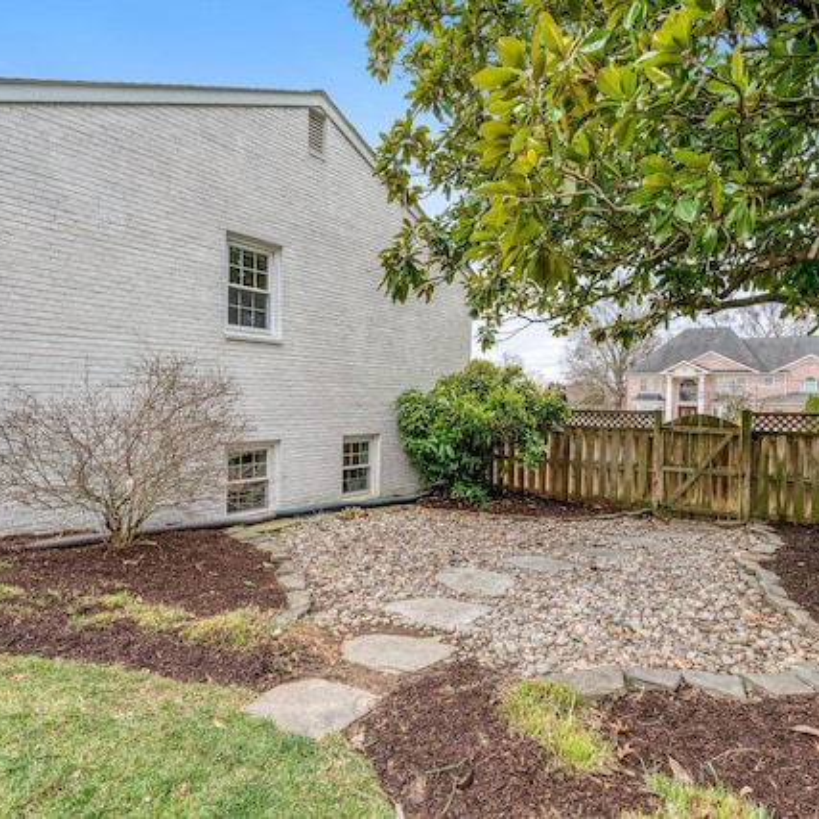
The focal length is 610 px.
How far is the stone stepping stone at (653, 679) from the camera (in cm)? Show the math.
Opposite edges: (625, 675), (681, 680)
Actual size ≈ 29.3 cm
Size in pixels = √((681 − 625)² + (680 − 675)²) = 56 px
Distance from the camera = focal length × actual size ÷ size in pixels = 610 × 29.3 ÷ 56 = 319.2 cm
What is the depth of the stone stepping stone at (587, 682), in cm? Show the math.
Opposite edges: (552, 680), (622, 669)
Actual size ≈ 35.5 cm
Size in pixels = √((622 − 552)² + (680 − 669)²) = 71 px
Distance from the camera = focal length × actual size ÷ size in pixels = 610 × 35.5 ÷ 71 = 305.0 cm
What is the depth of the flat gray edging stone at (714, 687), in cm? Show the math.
Opposite edges: (682, 677), (745, 689)
Actual size ≈ 32.8 cm
Size in pixels = √((745 − 682)² + (689 − 677)²) = 64 px
Distance from the camera = focal length × actual size ÷ size in pixels = 610 × 32.8 ÷ 64 = 312.6 cm
